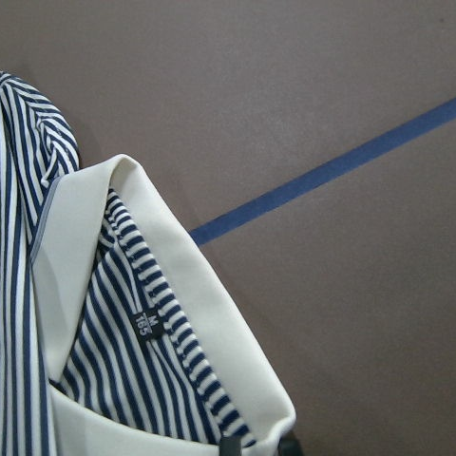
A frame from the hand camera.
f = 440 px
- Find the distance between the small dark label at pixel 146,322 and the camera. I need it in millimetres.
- around 195 mm
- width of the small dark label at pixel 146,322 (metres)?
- around 0.013 m
